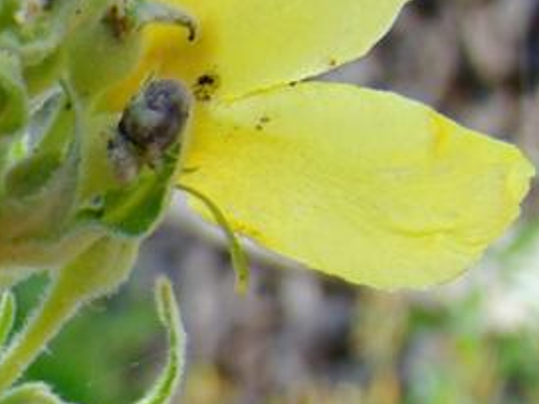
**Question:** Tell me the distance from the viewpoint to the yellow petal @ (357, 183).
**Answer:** The camera is 6 in from the yellow petal @ (357, 183).

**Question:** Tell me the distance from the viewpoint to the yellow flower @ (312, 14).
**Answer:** The camera is 6 in from the yellow flower @ (312, 14).

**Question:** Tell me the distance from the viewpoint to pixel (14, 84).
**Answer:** The camera is 6 in from pixel (14, 84).

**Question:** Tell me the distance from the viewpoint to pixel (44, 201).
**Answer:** The camera is 6 in from pixel (44, 201).

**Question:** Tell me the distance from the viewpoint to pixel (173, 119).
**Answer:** The camera is 6 in from pixel (173, 119).

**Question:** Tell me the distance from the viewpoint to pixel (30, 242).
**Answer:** The camera is 6 in from pixel (30, 242).

